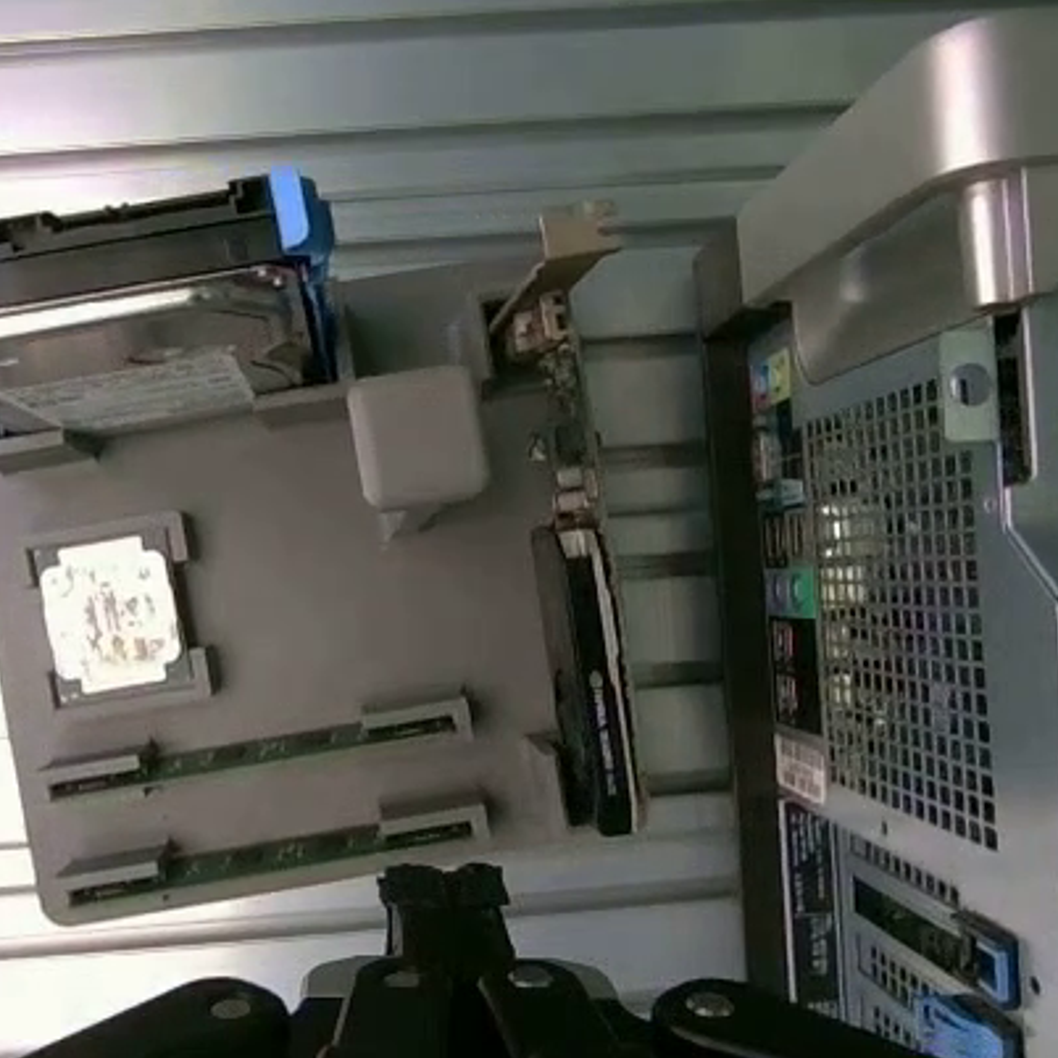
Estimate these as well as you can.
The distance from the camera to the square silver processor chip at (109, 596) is 14 inches.
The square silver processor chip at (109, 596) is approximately 2 inches in width.
